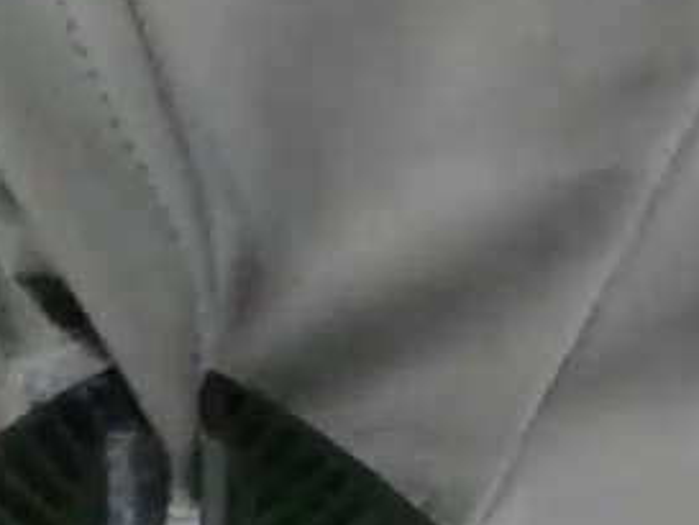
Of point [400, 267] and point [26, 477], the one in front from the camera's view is point [26, 477].
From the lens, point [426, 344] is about 13.9 cm away.
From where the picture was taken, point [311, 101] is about 12.2 cm away.
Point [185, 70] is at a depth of 11.9 cm.
